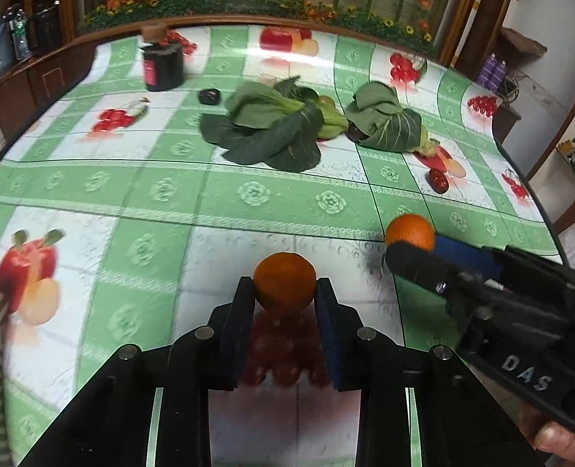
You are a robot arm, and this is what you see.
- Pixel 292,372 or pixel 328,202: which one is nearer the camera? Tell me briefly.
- I'd say pixel 292,372.
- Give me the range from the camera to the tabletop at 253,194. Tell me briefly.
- Approximately 18.7 centimeters.
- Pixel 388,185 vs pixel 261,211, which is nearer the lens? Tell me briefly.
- Pixel 261,211 is closer.
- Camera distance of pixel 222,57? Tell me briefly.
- That's 31.9 centimeters.
